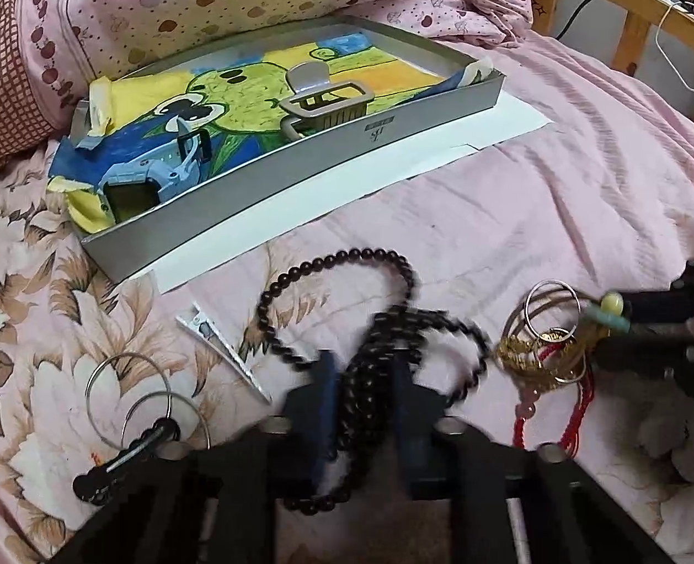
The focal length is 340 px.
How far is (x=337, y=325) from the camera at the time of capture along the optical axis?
0.138m

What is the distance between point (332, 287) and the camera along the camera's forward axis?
0.150 metres

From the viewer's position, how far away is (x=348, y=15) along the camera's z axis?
1.122 feet

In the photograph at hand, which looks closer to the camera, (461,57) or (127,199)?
(127,199)

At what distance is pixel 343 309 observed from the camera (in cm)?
14.3

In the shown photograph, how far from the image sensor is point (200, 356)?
130mm

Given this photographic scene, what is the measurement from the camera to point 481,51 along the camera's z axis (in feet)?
1.191

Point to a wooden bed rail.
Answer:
(689,41)

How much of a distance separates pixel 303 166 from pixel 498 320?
13.2 centimetres

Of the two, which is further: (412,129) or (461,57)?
(461,57)

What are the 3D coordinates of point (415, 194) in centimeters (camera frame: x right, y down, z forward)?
(4.0, -5.1, 18.9)

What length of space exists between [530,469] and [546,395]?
6.9 centimetres

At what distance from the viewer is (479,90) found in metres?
0.230

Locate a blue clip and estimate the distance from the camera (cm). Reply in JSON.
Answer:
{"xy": [154, 173], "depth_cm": 14.2}

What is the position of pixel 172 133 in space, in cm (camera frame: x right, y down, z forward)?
(-14.3, -11.8, 22.9)

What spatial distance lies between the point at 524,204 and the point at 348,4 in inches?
14.80

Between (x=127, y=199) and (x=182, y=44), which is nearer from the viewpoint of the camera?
(x=127, y=199)

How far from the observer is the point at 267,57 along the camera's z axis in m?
0.312

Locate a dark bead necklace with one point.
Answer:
[352,283]

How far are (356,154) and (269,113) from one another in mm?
94

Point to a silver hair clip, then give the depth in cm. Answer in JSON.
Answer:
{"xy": [225, 350], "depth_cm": 13.1}

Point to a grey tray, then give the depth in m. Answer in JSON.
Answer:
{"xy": [270, 190], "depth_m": 0.181}
